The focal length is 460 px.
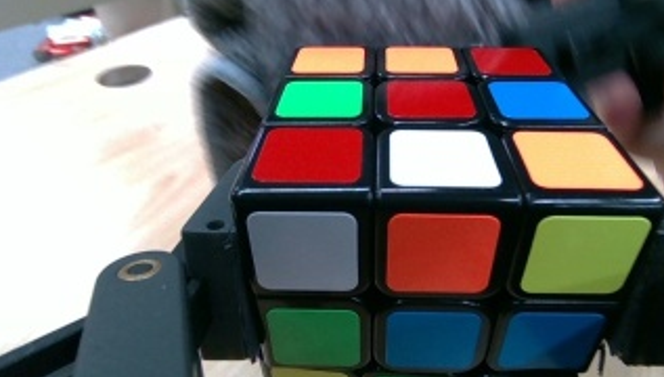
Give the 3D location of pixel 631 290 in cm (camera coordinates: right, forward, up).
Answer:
(4.8, 6.8, -1.6)

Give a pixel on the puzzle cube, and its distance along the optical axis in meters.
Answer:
[438, 239], 0.067 meters

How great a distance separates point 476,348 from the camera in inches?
3.09

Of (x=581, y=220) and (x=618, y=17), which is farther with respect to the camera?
(x=618, y=17)

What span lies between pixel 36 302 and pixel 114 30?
77.14 inches

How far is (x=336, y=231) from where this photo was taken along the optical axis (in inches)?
2.72

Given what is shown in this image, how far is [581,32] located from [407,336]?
0.09m

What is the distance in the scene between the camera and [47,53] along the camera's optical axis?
192.0cm

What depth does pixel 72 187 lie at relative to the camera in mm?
320

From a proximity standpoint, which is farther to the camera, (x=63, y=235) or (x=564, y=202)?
(x=63, y=235)

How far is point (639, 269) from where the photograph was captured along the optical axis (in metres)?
0.07

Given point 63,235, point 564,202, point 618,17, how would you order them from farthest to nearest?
point 63,235 > point 618,17 > point 564,202

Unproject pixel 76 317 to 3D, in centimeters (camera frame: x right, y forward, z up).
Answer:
(-12.7, 24.0, -6.4)

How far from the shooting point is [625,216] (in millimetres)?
61

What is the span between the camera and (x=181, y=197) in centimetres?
31.0

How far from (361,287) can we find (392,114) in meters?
0.03

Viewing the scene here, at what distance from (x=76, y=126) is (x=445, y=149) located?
0.38 m

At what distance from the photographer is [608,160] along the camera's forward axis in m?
0.07
